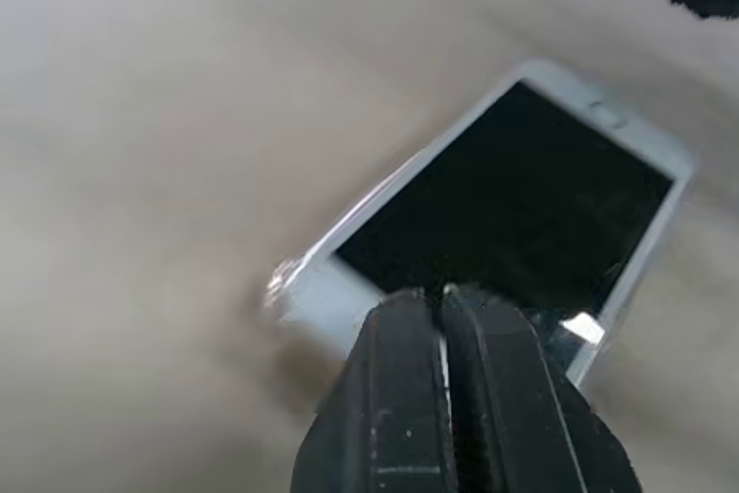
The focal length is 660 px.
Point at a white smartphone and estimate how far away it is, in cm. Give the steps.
Location: (541, 199)
Edges: (393, 174), (615, 318)
Apparent span = √((615 − 393)² + (318 − 174)²) = 265 px
Real span ≈ 5.9 cm
Depth = focal length × real span ÷ apparent span = 660 × 5.9 ÷ 265 = 14.7 cm
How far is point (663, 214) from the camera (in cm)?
17.2
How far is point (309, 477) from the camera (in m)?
0.063
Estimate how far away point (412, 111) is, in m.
0.168
